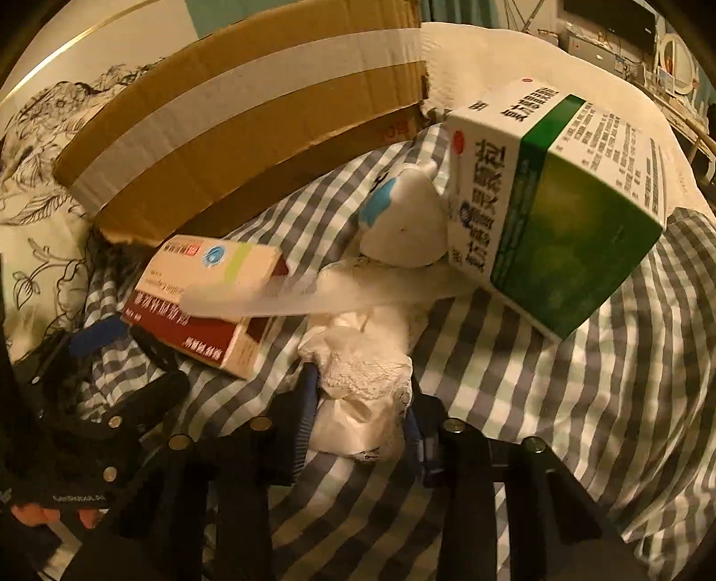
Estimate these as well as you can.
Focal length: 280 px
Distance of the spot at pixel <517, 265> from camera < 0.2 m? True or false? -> True.
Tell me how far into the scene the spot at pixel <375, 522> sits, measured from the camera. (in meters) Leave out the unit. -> 0.081
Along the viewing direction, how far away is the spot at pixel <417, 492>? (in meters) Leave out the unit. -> 0.084
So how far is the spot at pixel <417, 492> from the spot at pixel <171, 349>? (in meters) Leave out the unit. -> 0.141
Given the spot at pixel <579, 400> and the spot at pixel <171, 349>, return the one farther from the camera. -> spot at pixel <171, 349>
